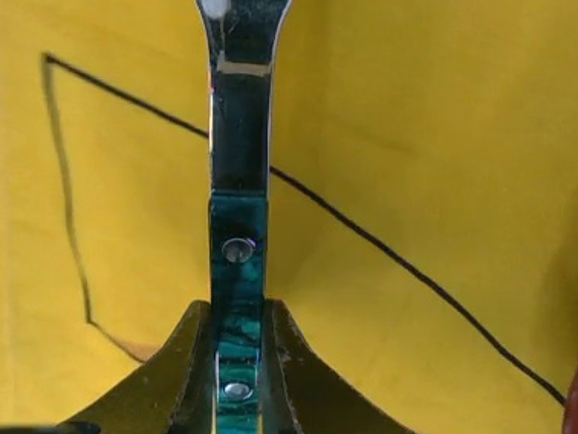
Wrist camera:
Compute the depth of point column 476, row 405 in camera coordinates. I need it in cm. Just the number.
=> 15
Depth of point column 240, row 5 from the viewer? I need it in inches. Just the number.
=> 4
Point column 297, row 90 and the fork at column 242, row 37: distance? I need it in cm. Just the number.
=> 2
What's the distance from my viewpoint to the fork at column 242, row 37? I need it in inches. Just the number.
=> 4
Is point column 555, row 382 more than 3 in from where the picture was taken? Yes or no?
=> Yes.
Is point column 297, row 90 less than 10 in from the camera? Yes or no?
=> Yes.
